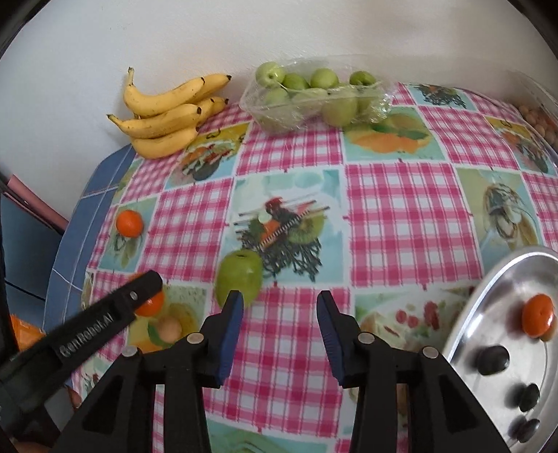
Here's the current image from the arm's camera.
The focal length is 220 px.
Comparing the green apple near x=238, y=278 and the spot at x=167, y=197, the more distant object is the spot at x=167, y=197.
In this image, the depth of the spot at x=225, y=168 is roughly 0.27 metres.
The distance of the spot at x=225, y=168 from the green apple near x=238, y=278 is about 0.17 metres.
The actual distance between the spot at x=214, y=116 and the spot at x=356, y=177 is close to 0.29 metres.
